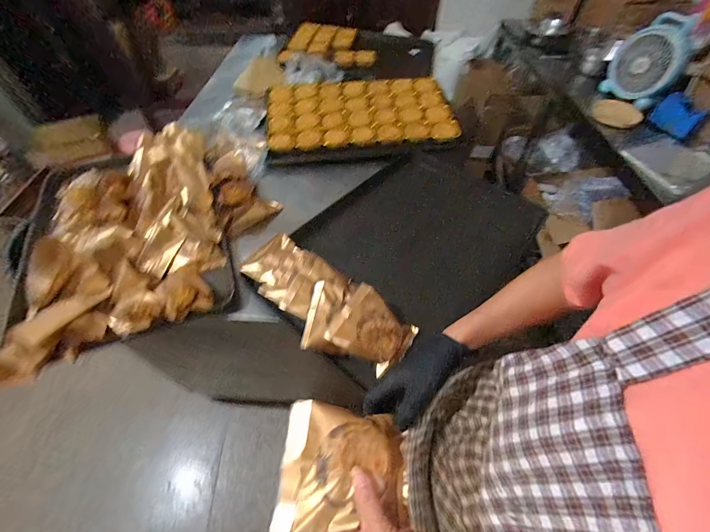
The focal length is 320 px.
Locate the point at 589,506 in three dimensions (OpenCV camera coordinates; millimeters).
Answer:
(140, 144, 193)

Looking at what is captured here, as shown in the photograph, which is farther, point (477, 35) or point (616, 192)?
point (477, 35)

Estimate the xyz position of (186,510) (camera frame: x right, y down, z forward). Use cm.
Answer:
(-56.5, 82.1, 108.4)

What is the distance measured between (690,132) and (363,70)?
3.761 ft

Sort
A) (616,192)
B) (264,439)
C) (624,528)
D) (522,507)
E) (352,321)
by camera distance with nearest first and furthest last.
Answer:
(624,528) → (522,507) → (352,321) → (616,192) → (264,439)

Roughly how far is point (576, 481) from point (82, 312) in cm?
72.4

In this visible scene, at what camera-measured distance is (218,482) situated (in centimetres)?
113.2

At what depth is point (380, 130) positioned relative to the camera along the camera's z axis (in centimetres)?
96.1

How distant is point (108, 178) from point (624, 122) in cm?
159.2

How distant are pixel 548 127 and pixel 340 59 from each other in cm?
106.3

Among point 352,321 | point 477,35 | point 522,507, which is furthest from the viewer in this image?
point 477,35

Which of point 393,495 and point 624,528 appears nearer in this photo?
point 624,528

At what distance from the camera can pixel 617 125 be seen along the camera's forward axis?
1107mm

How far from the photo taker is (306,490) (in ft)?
1.066

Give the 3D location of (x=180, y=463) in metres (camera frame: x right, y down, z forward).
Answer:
(-0.644, 0.731, 1.193)

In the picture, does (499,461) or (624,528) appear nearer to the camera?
(624,528)

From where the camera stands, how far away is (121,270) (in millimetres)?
615

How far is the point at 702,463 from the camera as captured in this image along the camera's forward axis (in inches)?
6.06

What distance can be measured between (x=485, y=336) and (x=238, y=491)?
1.149 metres

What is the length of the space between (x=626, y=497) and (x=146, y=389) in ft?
5.493

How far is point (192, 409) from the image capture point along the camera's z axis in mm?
1399

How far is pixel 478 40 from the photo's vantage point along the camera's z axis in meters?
1.761

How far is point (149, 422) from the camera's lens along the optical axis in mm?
1315
